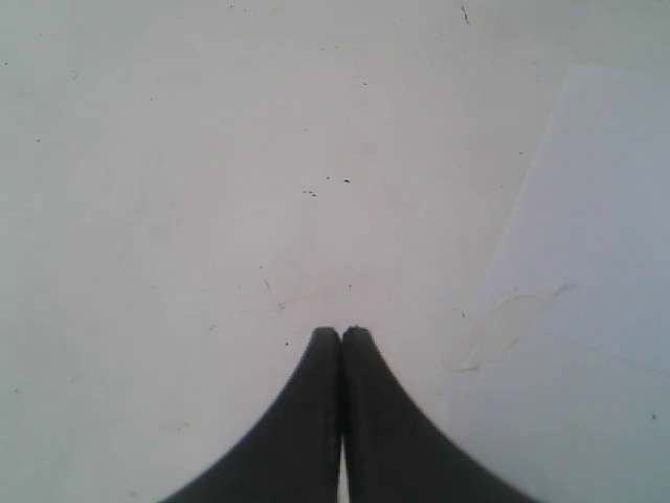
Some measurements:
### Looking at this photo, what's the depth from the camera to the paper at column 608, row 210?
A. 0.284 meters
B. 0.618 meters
A. 0.284 meters

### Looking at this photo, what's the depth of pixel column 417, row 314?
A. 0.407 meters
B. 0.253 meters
B. 0.253 meters

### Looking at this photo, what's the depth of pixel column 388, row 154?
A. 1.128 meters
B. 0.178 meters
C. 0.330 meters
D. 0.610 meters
C. 0.330 meters

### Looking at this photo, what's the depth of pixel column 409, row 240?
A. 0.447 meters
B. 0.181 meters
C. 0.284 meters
C. 0.284 meters

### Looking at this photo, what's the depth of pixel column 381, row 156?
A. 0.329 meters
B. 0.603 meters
A. 0.329 meters

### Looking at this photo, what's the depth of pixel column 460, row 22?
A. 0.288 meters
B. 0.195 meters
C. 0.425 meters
C. 0.425 meters

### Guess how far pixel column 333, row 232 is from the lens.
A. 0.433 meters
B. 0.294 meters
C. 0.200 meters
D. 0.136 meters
B. 0.294 meters

